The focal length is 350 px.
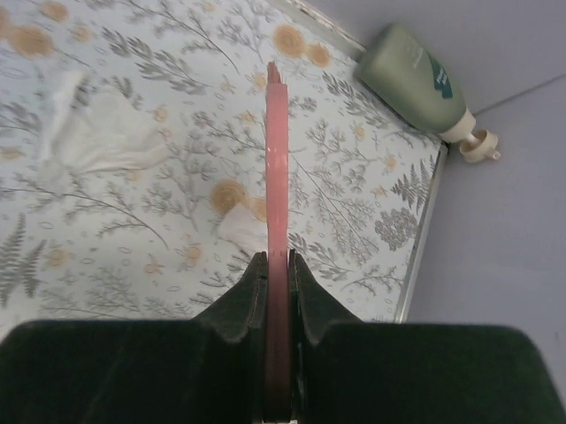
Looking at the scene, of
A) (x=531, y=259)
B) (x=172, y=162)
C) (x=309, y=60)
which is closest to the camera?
(x=172, y=162)

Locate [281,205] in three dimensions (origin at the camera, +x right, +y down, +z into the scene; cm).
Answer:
(-0.1, -0.4, 14.9)

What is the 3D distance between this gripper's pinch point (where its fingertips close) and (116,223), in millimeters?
227

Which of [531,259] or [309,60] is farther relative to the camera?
[309,60]

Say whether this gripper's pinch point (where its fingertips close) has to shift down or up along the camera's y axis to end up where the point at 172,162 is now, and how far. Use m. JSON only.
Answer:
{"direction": "up", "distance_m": 0.071}

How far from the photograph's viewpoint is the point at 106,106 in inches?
12.35

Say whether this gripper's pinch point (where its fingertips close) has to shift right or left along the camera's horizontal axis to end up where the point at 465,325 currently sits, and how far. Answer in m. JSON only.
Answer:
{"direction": "right", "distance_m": 0.019}

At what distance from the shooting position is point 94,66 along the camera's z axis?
0.32m

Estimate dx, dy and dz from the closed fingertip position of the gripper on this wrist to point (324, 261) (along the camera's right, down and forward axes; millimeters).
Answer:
(48, 34, 249)

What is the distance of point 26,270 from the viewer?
0.944 ft

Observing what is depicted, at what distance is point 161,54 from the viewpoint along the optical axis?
1.139ft

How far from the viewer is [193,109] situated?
1.164ft

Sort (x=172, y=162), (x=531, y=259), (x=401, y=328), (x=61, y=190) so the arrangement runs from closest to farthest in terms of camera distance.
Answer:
(x=401, y=328), (x=61, y=190), (x=172, y=162), (x=531, y=259)

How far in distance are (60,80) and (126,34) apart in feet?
0.28

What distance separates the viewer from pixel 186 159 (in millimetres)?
348

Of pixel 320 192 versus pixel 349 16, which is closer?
pixel 320 192

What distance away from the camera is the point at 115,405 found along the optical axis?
29mm

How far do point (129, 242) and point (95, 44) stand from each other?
19.0cm

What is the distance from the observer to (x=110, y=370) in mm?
31

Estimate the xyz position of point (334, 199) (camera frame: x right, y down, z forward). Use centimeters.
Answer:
(6.1, -2.0, 41.1)

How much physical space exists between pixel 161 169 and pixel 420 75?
0.31 meters

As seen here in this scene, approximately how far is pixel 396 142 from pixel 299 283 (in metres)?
0.40

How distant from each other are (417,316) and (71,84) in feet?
1.53

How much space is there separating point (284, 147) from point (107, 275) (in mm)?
242

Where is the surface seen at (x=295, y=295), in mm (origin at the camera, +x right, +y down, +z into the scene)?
(3, 22, 96)

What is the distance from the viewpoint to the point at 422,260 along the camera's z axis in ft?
1.64

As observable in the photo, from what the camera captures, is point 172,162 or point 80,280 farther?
point 172,162
